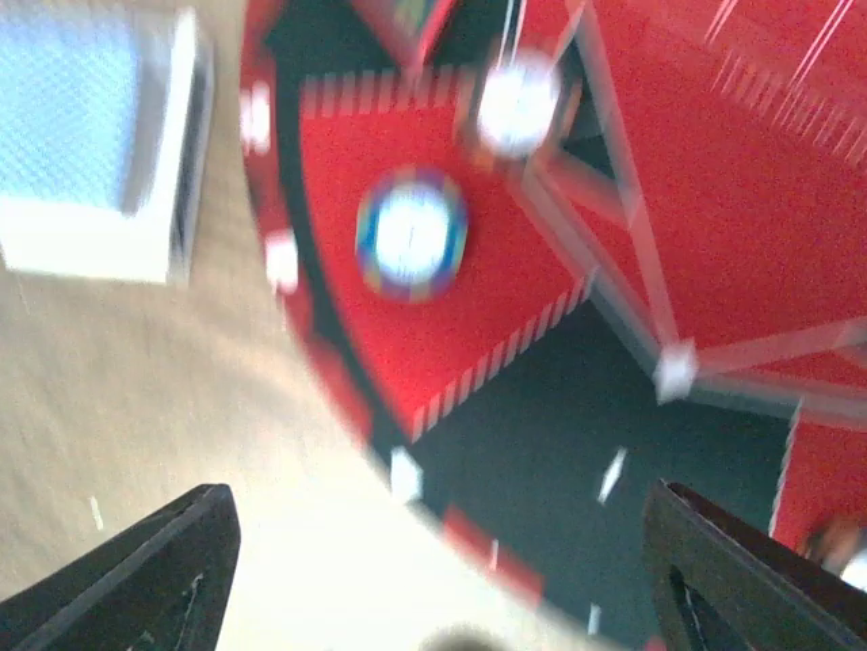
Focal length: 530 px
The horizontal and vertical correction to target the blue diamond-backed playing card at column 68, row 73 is 12.7 cm left and 7.4 cm up.
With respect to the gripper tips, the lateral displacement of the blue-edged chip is 1.0 cm left.
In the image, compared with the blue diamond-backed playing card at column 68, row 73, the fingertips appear lower.
